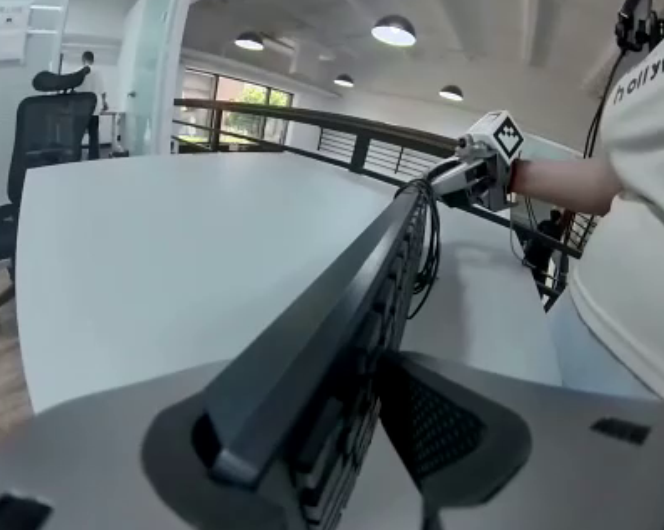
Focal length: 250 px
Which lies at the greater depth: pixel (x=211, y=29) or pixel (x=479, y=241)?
Pixel (x=211, y=29).
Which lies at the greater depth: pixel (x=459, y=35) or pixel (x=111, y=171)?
Pixel (x=459, y=35).
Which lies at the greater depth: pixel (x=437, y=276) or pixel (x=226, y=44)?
Pixel (x=226, y=44).
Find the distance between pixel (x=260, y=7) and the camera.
10.9 ft.
